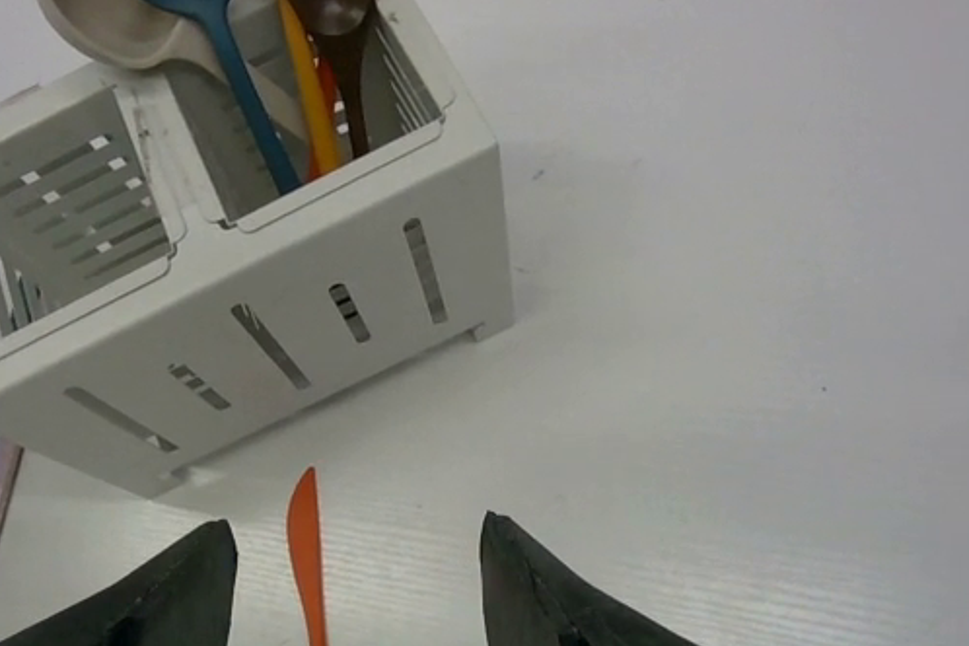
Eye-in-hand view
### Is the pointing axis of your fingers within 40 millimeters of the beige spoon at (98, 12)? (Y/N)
N.

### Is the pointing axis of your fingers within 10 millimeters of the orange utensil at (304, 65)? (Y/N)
N.

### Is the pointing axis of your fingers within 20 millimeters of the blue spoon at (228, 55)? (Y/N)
N.

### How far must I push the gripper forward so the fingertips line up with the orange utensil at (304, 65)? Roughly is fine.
180 millimeters.

